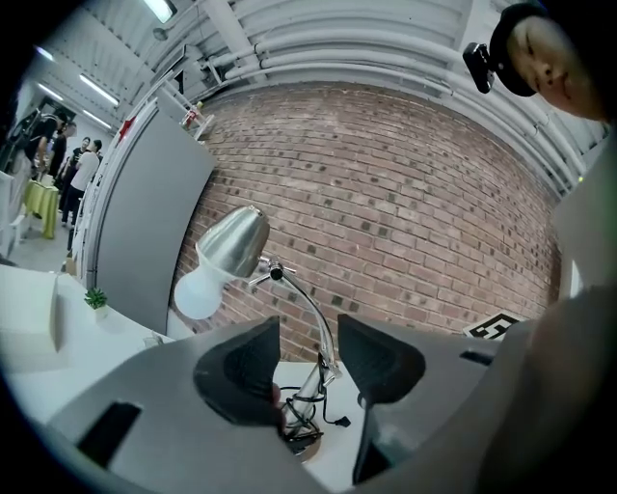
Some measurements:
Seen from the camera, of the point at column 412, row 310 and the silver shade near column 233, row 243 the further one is the point at column 412, row 310.
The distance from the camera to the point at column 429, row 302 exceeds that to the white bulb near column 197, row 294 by 40.6 cm.
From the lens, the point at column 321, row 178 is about 70.1 cm away.
